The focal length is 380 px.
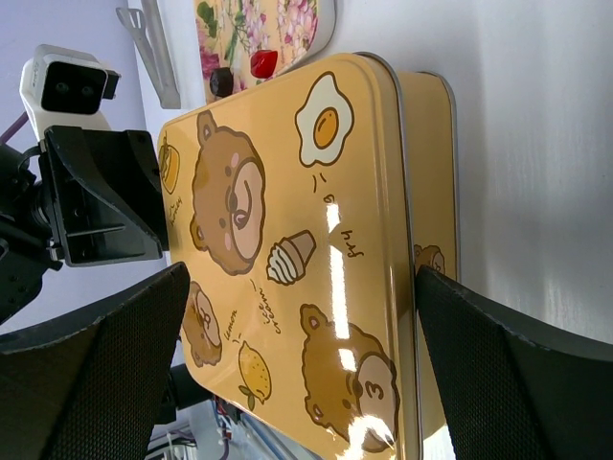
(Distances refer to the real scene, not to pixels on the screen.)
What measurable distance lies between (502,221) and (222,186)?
0.139 meters

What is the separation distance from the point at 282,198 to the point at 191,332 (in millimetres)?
142

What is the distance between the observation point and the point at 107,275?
2.546ft

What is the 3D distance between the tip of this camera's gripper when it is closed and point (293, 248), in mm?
24

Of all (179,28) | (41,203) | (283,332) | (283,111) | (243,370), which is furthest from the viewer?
(179,28)

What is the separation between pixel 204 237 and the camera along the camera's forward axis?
0.230 meters

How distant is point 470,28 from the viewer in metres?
0.150

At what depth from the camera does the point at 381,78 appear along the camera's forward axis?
0.131 meters

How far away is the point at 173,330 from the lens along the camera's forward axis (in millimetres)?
134

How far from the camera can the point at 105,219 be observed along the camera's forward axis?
26.1cm

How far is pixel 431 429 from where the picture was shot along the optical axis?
162mm

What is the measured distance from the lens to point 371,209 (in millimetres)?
136

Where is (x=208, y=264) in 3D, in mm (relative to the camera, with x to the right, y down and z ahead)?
(-61, 21, 231)

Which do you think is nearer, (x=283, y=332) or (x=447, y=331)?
(x=447, y=331)

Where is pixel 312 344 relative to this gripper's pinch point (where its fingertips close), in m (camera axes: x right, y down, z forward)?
(0.005, 0.035, 0.023)

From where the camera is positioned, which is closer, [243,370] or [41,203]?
[243,370]

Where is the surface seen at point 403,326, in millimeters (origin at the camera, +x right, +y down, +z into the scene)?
(36, 36, 141)

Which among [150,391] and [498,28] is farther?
[498,28]

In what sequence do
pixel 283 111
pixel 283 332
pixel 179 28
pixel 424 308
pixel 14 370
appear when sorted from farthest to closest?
pixel 179 28 → pixel 283 332 → pixel 283 111 → pixel 424 308 → pixel 14 370

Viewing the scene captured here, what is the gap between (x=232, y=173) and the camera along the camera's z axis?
0.649 ft

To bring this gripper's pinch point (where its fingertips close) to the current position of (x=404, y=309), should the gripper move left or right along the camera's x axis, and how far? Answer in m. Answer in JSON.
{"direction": "right", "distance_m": 0.039}

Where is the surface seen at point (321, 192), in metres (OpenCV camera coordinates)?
(0.005, -0.015, 0.152)

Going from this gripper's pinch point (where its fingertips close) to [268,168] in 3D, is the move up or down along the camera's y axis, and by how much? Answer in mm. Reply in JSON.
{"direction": "up", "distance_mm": 46}

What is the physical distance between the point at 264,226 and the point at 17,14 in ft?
2.646

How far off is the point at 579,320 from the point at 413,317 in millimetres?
58

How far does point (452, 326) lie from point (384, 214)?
0.043m

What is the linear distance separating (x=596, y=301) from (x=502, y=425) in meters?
0.072
